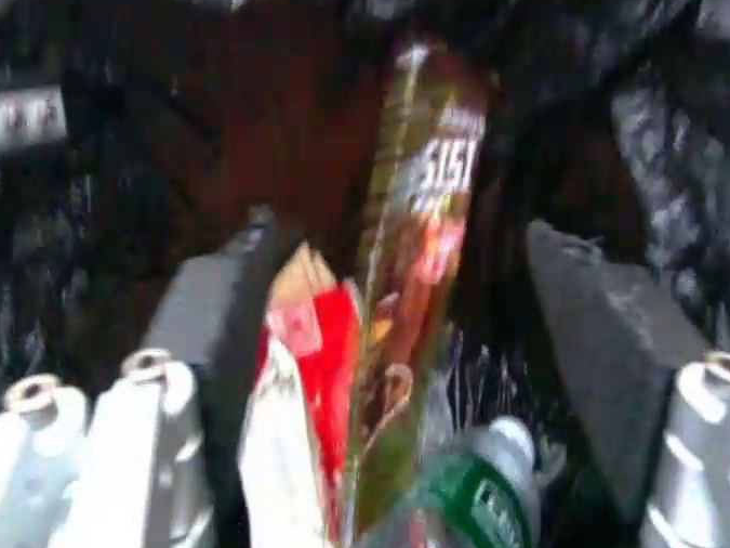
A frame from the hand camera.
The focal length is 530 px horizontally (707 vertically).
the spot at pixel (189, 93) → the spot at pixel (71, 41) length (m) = 0.046
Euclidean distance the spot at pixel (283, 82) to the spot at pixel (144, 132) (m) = 0.059
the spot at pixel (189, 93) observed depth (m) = 0.212
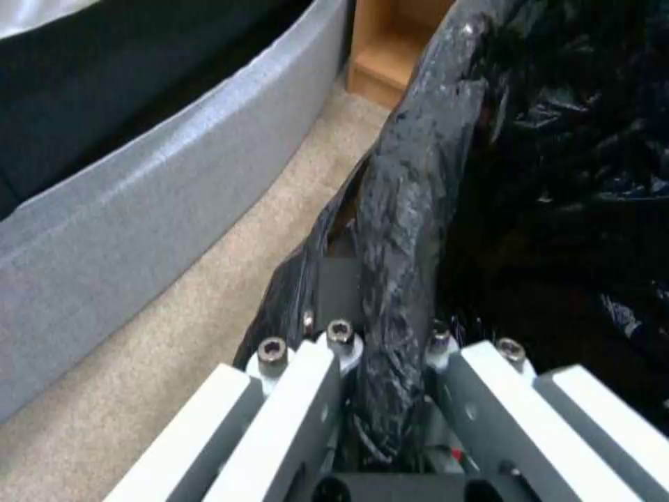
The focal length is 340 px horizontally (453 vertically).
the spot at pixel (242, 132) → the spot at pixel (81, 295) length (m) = 0.279
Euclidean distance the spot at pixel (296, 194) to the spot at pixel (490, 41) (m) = 0.564
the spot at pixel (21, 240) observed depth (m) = 0.353
